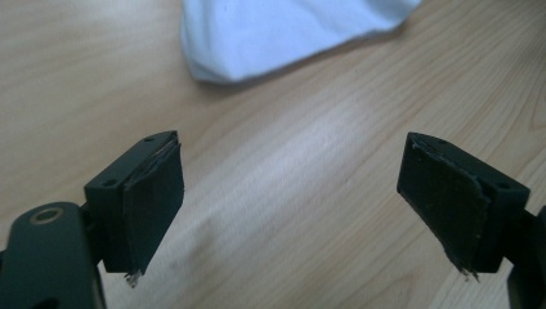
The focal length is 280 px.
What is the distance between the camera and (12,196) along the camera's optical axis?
5.33 inches

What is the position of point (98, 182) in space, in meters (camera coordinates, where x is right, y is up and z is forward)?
(-0.044, -0.007, 0.069)

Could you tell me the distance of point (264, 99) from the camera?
0.581 feet

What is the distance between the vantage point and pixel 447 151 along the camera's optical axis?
85 mm

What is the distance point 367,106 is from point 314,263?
106 millimetres

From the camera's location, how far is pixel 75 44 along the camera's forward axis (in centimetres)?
18.1

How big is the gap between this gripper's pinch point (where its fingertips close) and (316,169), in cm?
5.0

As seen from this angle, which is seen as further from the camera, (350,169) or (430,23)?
(430,23)

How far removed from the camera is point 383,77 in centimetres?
19.6

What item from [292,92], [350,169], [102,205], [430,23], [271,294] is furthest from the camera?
[430,23]

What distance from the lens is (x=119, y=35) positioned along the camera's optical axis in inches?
7.43

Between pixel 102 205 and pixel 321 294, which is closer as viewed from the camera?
pixel 102 205

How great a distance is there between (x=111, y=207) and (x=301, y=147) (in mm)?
113

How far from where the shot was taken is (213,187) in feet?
0.49

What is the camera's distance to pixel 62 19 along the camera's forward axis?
190 millimetres

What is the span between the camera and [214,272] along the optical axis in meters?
0.13

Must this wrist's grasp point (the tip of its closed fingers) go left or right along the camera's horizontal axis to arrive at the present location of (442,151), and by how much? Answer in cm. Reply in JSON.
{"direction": "right", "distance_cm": 4.2}

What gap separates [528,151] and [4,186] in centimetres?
30.3

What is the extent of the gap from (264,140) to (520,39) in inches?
9.44

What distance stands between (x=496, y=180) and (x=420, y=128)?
120mm

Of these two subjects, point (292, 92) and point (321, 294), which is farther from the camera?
point (292, 92)

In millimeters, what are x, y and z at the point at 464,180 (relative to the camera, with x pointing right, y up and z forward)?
(51, -7, 74)

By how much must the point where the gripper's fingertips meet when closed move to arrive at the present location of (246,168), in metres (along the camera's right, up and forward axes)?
(-0.025, -0.005, 0.043)

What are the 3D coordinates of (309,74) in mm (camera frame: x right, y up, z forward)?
(25, 55, 190)

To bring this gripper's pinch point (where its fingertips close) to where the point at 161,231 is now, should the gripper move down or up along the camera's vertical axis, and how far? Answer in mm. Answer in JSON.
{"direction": "down", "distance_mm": 22}

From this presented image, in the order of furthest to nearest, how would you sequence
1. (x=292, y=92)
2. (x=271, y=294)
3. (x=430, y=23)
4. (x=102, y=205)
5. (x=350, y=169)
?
(x=430, y=23) > (x=292, y=92) > (x=350, y=169) > (x=271, y=294) > (x=102, y=205)

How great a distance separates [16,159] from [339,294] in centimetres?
17.7
